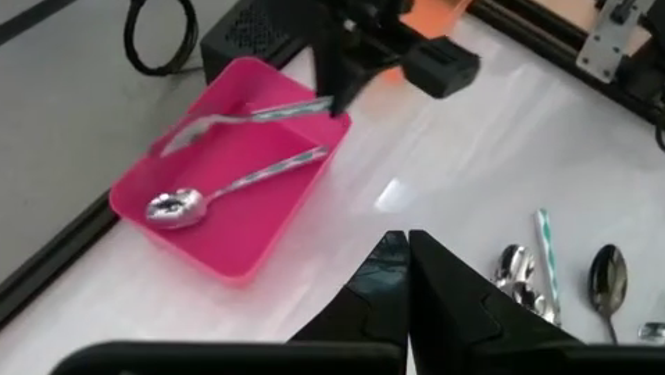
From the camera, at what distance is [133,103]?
1.455 metres

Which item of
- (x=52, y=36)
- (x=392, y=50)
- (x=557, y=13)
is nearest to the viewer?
(x=392, y=50)

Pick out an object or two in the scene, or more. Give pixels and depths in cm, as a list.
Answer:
- teal-striped handle [239,185]: 42.9 cm

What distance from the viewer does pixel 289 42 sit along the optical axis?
51.0 cm

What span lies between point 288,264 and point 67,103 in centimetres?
132.0

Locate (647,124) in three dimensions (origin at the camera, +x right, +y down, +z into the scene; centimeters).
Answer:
(40.8, -8.2, 55.1)

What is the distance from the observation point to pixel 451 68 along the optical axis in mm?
263

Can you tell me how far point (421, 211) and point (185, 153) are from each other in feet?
0.766

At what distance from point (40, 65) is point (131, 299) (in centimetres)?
141.5

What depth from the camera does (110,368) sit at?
0.037 m

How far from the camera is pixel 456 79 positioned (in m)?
0.266

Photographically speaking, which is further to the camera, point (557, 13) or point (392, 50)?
point (557, 13)

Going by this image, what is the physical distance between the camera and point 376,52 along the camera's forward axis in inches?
11.71

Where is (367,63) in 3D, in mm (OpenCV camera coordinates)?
(24, -83, 298)

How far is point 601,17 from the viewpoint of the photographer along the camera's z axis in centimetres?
60.5

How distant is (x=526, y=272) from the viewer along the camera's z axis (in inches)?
16.44

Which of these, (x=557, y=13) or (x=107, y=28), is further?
(x=107, y=28)

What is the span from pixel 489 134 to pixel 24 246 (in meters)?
1.231
